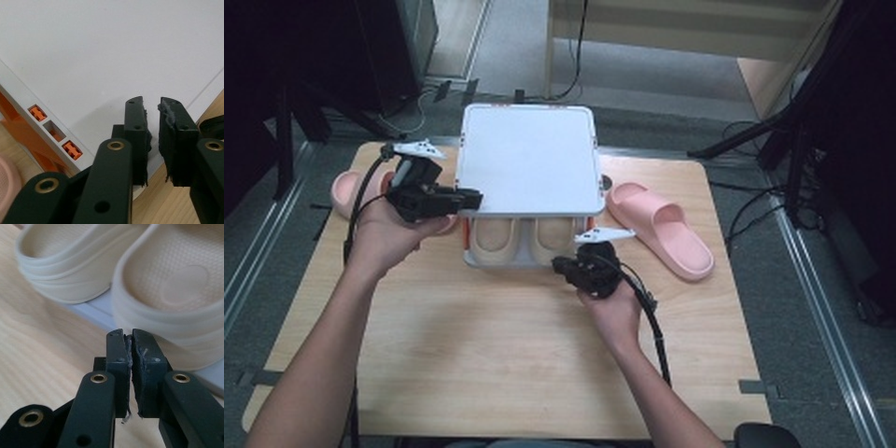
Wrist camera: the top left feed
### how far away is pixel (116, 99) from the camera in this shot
About 0.106m

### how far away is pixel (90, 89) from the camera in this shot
About 0.106m

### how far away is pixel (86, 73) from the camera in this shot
About 0.113m

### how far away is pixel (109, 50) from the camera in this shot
About 0.130m

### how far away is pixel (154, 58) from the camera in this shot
About 0.136m

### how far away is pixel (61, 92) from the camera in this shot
About 0.102m

